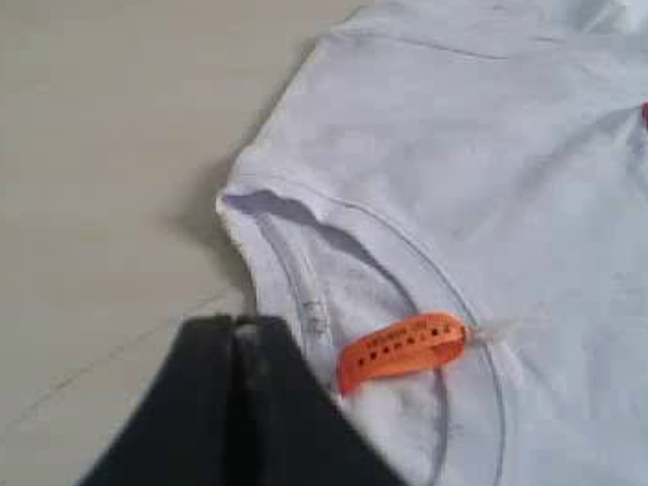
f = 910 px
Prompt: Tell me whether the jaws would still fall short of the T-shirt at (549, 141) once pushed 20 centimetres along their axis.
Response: Yes

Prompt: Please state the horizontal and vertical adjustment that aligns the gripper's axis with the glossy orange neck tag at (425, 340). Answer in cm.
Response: It's 7.0 centimetres to the right and 10.9 centimetres down in the gripper's frame.

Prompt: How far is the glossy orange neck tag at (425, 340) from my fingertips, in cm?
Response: Looks like 22.1 centimetres.

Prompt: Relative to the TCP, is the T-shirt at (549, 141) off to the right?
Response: Yes

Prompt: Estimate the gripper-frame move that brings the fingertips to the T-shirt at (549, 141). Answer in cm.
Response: In the gripper's frame, the offset from the fingertips to the T-shirt at (549, 141) is 15.3 centimetres to the right, 8.0 centimetres down and 30.6 centimetres forward.

